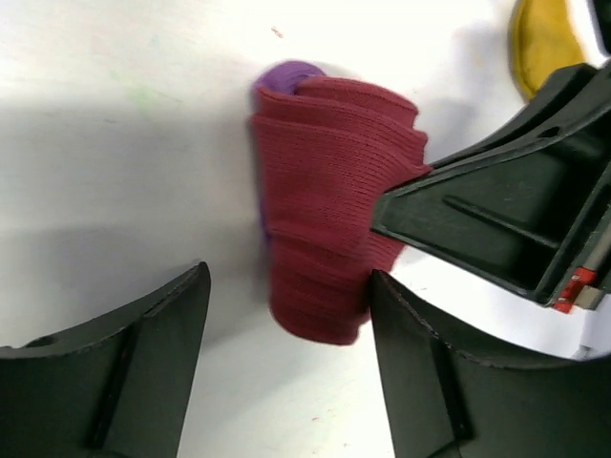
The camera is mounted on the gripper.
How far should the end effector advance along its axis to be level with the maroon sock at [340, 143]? About 31 millimeters
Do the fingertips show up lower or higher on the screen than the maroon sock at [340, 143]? Lower
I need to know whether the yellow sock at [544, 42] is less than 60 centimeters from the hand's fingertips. Yes
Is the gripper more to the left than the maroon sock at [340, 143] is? Yes
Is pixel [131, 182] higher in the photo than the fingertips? Yes
